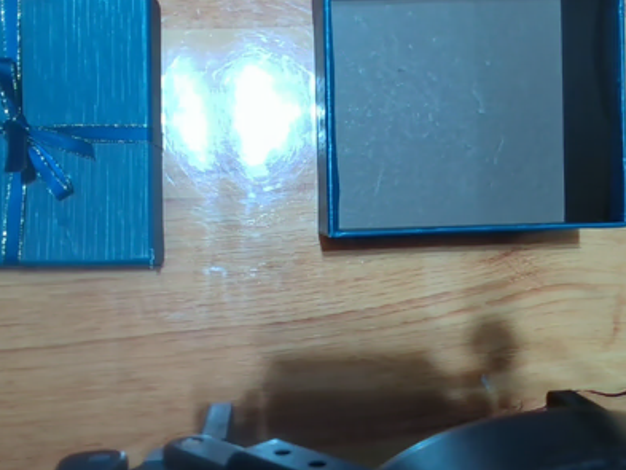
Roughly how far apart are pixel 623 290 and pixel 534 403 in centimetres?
8.5

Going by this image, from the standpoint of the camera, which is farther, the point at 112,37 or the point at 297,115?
the point at 297,115

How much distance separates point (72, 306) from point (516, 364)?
0.872ft

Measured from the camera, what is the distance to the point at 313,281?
42.8cm

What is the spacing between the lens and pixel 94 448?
420mm

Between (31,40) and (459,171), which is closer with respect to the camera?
(31,40)

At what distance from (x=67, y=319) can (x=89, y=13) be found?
6.90 inches

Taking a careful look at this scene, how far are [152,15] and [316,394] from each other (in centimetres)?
23.6

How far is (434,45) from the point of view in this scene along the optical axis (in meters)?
0.428

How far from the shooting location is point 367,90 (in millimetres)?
426

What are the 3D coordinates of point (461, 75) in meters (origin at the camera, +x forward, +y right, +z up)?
(0.429, 0.086, 0.093)

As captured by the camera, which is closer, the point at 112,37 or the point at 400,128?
the point at 112,37

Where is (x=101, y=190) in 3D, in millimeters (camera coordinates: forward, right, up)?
(387, -116, 24)

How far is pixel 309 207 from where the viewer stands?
42.8 cm

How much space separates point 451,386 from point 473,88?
176 millimetres

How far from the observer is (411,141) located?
0.428 metres

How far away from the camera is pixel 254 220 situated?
42.5 cm

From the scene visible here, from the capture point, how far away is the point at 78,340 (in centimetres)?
41.9

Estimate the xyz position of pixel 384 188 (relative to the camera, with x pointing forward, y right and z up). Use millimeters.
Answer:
(427, 42, 27)

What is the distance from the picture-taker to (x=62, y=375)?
419 millimetres

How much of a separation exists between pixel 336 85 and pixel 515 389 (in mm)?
208
